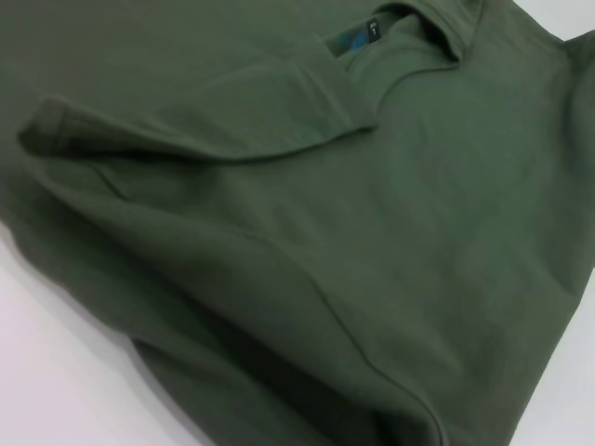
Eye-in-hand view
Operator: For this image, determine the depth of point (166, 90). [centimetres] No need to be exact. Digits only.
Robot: 30
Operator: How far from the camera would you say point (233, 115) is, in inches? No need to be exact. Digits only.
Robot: 12
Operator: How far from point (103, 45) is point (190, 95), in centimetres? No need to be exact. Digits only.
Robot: 6
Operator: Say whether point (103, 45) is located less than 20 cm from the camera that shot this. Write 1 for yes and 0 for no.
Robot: 0
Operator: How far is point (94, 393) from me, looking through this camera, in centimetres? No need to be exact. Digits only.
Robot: 20
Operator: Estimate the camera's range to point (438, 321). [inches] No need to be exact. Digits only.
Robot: 11
